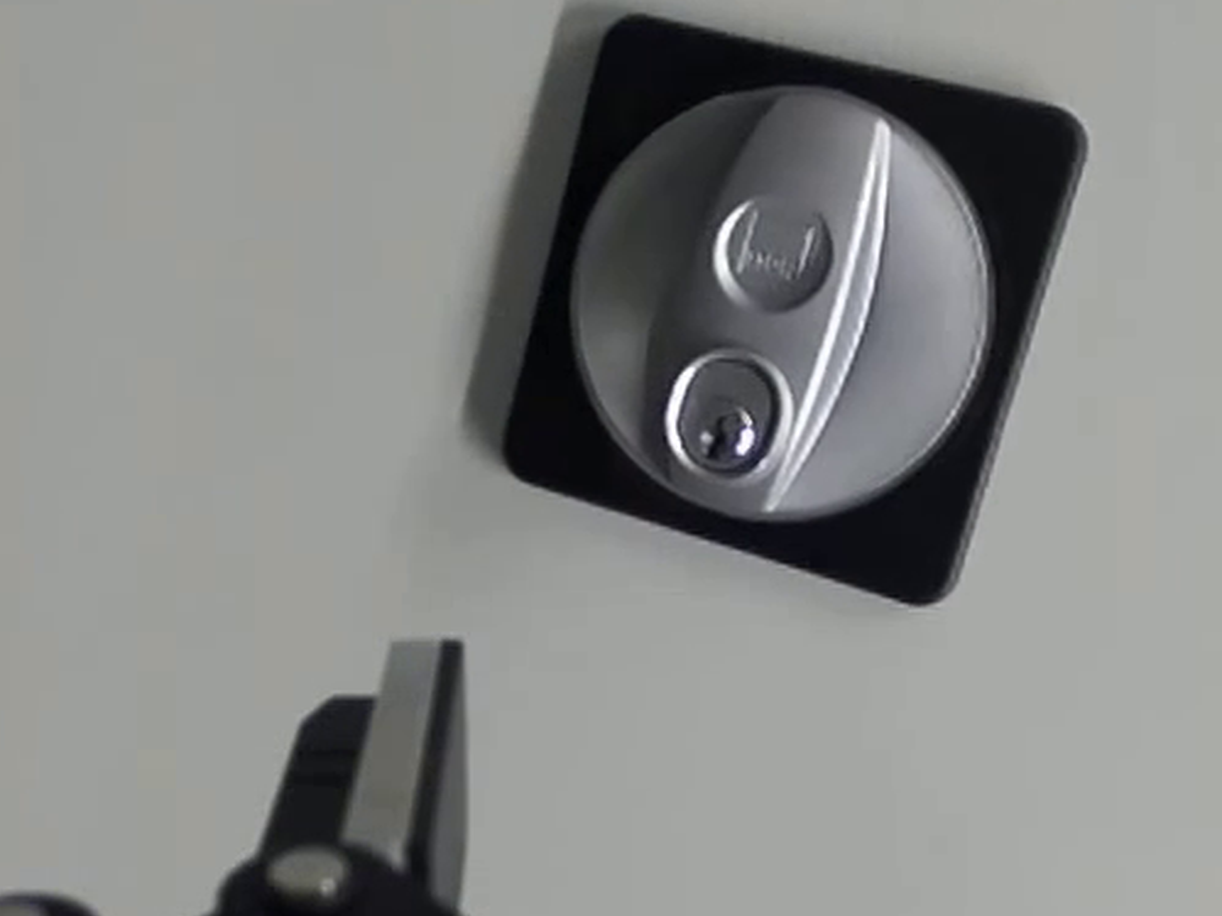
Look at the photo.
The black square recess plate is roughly 85 millimeters across.
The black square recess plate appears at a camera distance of 291 millimeters.
